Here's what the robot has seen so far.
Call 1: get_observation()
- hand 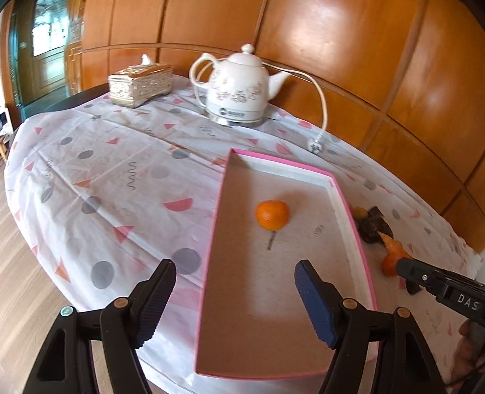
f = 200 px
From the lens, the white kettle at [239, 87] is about 15.3 in away.
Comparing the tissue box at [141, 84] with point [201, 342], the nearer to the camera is point [201, 342].
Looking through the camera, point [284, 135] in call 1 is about 18.4 in away.
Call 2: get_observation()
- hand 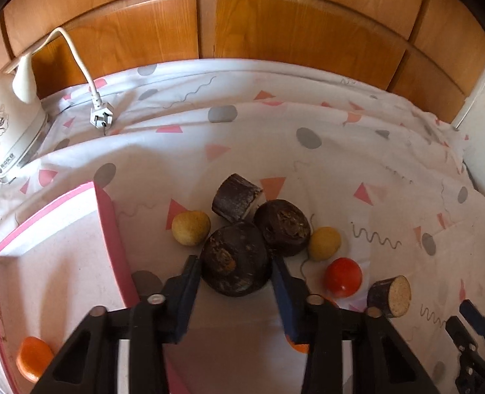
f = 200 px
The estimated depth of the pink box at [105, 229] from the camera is 4.3 in.
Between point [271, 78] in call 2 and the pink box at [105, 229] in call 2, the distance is 11.0 in.
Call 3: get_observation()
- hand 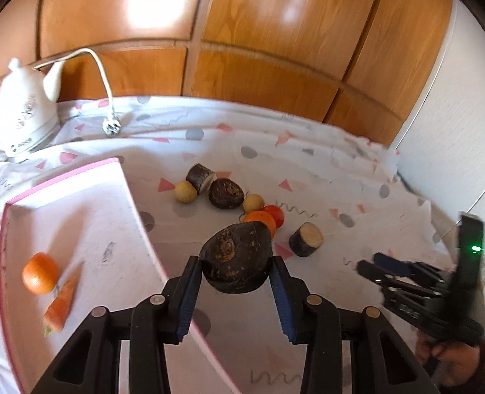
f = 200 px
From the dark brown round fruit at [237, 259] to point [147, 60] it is 16.7 in.
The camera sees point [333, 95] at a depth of 18.2 in.
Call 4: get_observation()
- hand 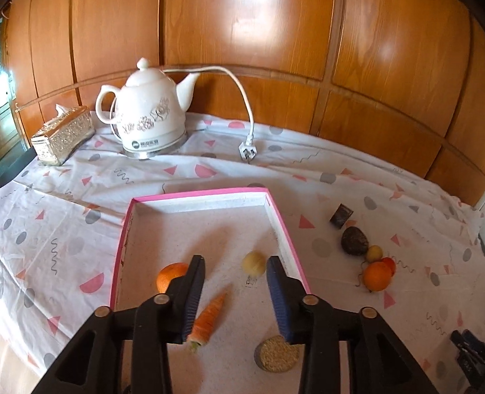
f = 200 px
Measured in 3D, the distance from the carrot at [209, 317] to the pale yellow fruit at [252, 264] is 3.1 in.
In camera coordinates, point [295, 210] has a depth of 11.6 in.
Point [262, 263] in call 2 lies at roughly 4.4 in from the camera.
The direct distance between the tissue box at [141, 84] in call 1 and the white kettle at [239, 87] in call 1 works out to 10.6 in.
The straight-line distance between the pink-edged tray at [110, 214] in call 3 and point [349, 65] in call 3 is 23.9 in.
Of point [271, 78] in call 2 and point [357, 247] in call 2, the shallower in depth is point [357, 247] in call 2.
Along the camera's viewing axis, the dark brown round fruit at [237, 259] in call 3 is 4.2 in out.
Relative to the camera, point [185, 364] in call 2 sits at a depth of 3.7 in.
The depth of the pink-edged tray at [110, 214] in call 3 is 7.6 in.
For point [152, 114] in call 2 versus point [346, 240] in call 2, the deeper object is point [152, 114] in call 2.
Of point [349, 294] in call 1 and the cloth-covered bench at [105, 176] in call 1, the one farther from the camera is the cloth-covered bench at [105, 176] in call 1.
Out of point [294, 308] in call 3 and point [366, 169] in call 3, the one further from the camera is point [366, 169] in call 3.
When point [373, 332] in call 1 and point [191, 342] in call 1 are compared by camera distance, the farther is point [191, 342] in call 1.
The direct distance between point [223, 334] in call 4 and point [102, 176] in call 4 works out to 13.5 in.
